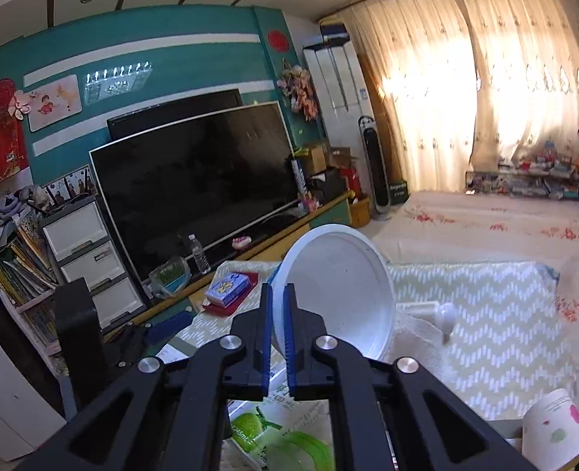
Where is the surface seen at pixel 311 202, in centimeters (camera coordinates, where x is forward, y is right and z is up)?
(194.2, 16.4, 24.8)

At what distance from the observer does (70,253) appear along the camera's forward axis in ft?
2.86

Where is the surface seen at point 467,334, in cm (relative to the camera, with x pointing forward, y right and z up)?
(25.1, 22.2, -12.4)

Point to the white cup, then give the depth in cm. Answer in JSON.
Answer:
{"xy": [333, 289], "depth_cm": 15.0}

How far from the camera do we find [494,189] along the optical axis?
1748mm

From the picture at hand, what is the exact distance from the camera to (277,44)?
2.05 m

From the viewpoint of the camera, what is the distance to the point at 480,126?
5.954ft

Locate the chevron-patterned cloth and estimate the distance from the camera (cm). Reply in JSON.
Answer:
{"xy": [490, 310], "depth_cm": 25.9}

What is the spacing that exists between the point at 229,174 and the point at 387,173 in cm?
157.0

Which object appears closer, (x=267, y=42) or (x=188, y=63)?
(x=188, y=63)

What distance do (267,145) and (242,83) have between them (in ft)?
2.11

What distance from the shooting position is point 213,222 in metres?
1.66

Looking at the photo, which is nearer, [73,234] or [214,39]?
[73,234]

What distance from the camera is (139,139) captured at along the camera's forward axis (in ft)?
4.10

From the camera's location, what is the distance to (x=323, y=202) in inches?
79.03

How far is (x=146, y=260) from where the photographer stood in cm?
134.3

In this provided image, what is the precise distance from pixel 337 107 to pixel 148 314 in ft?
7.52

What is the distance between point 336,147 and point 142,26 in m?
2.01

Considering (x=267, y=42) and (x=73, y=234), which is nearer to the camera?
(x=73, y=234)
